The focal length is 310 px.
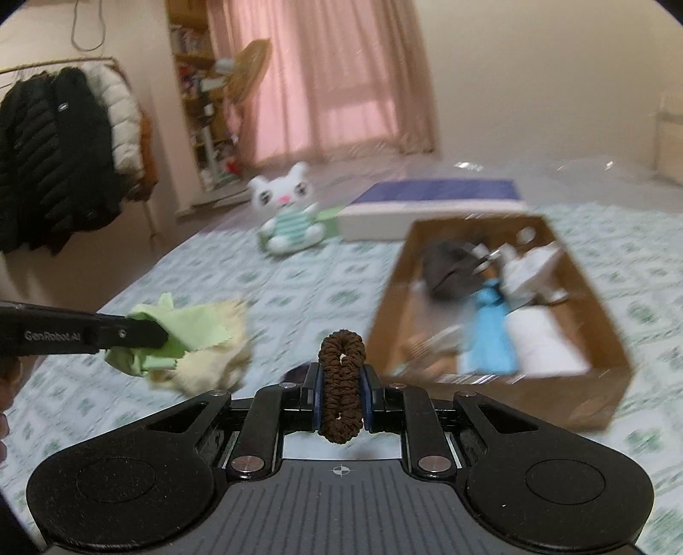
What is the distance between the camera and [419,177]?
40.25 inches

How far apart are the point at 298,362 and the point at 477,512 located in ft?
1.022

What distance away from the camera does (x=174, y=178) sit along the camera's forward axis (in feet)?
5.291

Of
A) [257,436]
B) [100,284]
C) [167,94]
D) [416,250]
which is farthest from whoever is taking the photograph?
[167,94]

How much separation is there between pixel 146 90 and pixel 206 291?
160.1 cm

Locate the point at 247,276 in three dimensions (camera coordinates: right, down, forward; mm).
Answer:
(-170, -35, 572)

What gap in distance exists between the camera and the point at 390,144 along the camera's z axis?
6.382 ft

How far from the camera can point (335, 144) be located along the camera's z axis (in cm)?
200.9

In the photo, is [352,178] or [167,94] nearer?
[352,178]

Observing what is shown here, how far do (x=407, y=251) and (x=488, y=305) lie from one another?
129mm

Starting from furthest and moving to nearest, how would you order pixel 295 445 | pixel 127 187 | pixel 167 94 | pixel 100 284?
pixel 167 94 > pixel 100 284 > pixel 127 187 > pixel 295 445

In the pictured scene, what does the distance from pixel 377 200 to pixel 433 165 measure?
0.782 m

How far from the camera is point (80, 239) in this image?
1.113m

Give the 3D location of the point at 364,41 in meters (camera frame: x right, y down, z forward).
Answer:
(0.164, -1.676, 1.617)

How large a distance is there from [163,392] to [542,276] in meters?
0.457

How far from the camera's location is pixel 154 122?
1.389m

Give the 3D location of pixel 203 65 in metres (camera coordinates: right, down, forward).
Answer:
(-1.023, -1.732, 1.779)

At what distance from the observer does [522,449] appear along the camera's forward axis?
0.056 meters

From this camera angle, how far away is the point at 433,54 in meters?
1.027

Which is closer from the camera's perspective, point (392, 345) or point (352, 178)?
point (392, 345)

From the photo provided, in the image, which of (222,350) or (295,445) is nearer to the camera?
(295,445)

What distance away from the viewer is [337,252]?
1.952 ft

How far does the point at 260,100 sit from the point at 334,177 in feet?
3.897
